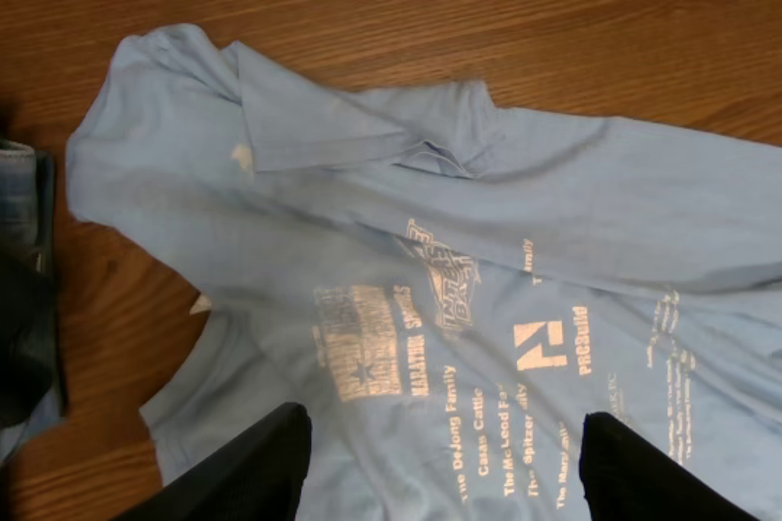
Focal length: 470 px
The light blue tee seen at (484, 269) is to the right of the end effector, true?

Yes.

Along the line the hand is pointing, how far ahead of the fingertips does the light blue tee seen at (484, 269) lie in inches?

Approx. 9.7 in.

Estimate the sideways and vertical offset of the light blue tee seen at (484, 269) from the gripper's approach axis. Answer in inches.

Right 1.0 in / down 3.5 in.

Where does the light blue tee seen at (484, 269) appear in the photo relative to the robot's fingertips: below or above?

Above.

